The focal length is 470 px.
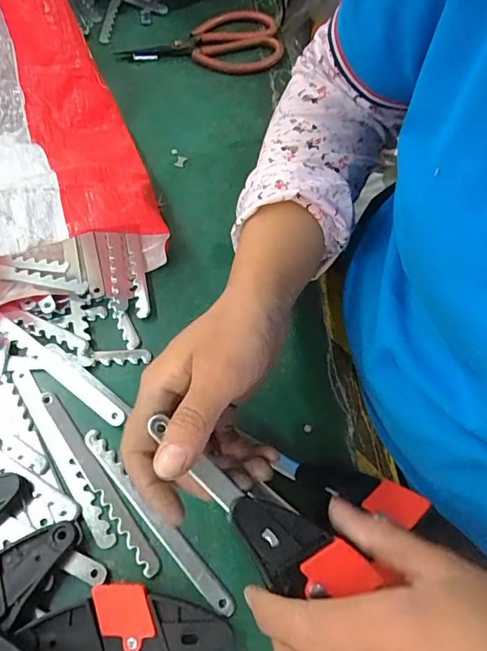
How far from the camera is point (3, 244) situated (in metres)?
0.328

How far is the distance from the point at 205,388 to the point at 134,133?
329mm

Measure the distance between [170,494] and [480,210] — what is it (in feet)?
0.691

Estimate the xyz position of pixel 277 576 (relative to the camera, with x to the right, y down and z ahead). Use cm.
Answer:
(1.7, 12.7, 24.9)

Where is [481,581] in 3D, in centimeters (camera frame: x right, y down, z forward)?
(11.0, 11.9, 23.2)

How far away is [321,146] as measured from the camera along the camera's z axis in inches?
13.17

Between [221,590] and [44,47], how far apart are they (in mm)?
453

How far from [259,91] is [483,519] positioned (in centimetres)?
44.9

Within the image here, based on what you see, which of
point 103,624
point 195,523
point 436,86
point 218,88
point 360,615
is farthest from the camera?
point 218,88

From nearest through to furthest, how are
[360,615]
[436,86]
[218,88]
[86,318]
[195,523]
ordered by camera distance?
[360,615] → [436,86] → [195,523] → [86,318] → [218,88]

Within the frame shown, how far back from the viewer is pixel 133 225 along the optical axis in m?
0.370

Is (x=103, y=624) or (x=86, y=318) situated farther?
(x=86, y=318)

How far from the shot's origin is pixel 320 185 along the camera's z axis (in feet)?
1.028

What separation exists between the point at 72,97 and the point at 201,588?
1.384ft

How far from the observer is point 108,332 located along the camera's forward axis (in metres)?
0.385

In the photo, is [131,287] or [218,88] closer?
[131,287]

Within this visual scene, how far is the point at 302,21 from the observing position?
0.923 meters

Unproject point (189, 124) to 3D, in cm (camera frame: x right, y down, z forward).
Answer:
(-5.7, -21.1, 48.2)

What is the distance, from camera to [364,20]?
11.70 inches

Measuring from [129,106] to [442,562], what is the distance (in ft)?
1.569

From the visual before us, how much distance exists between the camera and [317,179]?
0.324m

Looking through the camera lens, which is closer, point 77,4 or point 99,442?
point 99,442

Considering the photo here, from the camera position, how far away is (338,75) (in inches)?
13.15
